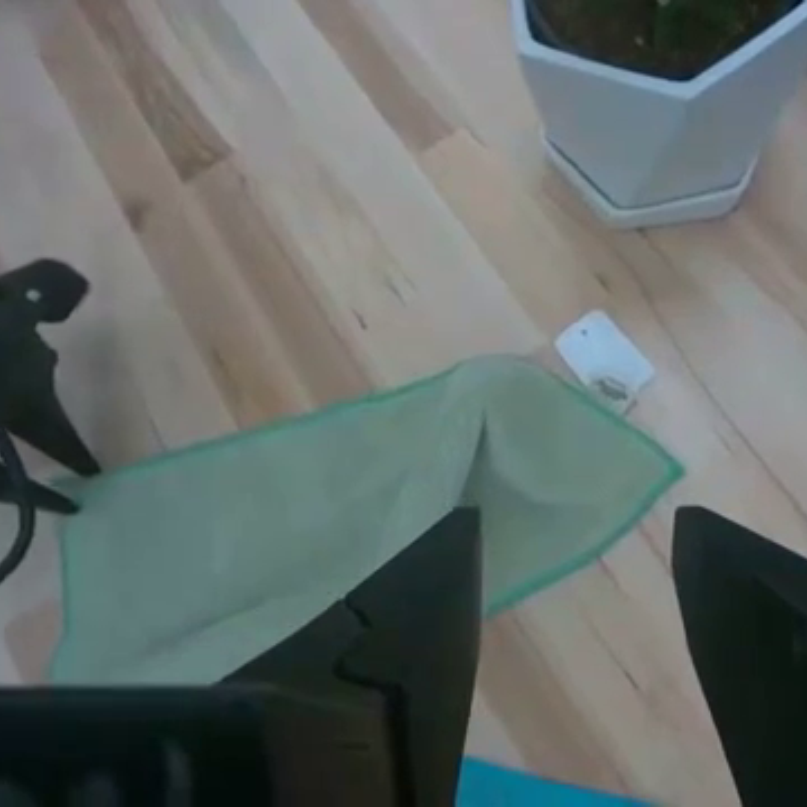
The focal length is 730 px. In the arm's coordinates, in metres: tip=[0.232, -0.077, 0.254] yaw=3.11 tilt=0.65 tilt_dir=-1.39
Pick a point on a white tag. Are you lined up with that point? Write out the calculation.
White tag: at (608, 366)
Where the gripper would land if lowered vertically: (613, 587)
Gap right in the picture ~ 0.001 m
Gap up in the picture ~ 0.117 m
Picture right, in the arm's axes = (cos(yaw), sin(yaw)) = (cos(3.11), sin(3.11)) = (-1.000, 0.032)
Picture up, in the arm's axes = (-sin(yaw), cos(yaw)) = (-0.032, -1.000)
Move = gap right * picture right + gap up * picture up = 0.001 * (-1.000, 0.032) + 0.117 * (-0.032, -1.000) = (-0.005, -0.117) m
Goal = tip + move = (0.232, -0.077) + (-0.005, -0.117) = (0.227, -0.194) m
Length of the move = sqrt((-0.005)**2 + (-0.117)**2) = 0.117 m
Lined up (within 0.02 m)? 0.117 >= 0.02, so no
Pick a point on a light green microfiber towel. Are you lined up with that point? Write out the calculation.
Light green microfiber towel: at (225, 536)
Where the gripper would land if lowered vertically: (613, 587)
Gap right in the picture ~ -0.216 m
Gap up in the picture ~ 0.027 m
Picture right, in the arm's axes = (cos(yaw), sin(yaw)) = (cos(3.11), sin(3.11)) = (-1.000, 0.032)
Picture up, in the arm's axes = (-sin(yaw), cos(yaw)) = (-0.032, -1.000)
Move = gap right * picture right + gap up * picture up = -0.216 * (-1.000, 0.032) + 0.027 * (-0.032, -1.000) = (0.215, -0.034) m
Goal = tip + move = (0.232, -0.077) + (0.215, -0.034) = (0.447, -0.111) m
Length of the move = sqrt(0.215**2 + (-0.034)**2) = 0.218 m
Lined up (within 0.02 m)? 0.218 >= 0.02, so no
